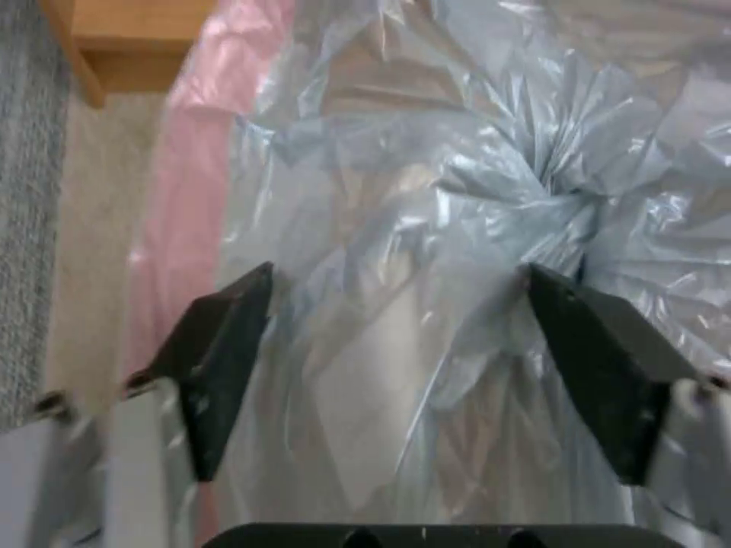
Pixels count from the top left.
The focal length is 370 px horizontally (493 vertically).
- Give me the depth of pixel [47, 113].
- approximately 37.8cm
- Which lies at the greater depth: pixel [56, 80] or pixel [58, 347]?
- pixel [56, 80]
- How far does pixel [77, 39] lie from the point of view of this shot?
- approximately 33.7cm
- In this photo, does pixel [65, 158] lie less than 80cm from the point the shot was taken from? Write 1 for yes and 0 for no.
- 1
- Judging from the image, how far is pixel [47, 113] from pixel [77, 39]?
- approximately 8.3cm
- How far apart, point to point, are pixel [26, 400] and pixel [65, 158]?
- approximately 17.6cm
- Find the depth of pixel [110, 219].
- approximately 35.8cm
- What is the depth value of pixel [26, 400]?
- approximately 30.4cm
